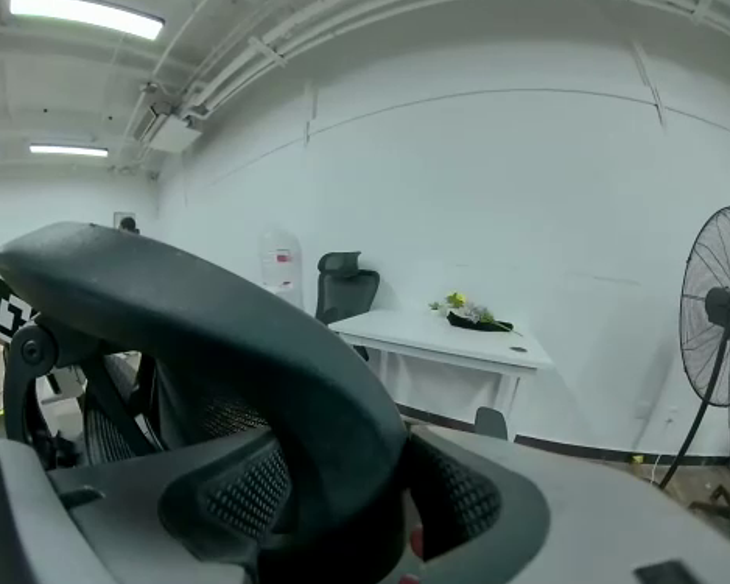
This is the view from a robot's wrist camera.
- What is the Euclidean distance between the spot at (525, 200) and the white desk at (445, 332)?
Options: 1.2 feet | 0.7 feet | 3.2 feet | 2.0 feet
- 3.2 feet
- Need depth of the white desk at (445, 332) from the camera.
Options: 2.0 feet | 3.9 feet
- 3.9 feet
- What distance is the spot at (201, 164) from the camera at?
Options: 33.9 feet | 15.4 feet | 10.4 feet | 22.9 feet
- 10.4 feet
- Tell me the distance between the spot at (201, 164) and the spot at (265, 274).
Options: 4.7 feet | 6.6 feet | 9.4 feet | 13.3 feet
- 9.4 feet
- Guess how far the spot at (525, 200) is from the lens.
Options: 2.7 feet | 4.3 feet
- 4.3 feet
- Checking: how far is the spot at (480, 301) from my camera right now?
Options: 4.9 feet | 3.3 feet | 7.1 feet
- 4.9 feet
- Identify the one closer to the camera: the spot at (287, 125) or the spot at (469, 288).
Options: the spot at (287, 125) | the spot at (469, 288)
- the spot at (469, 288)
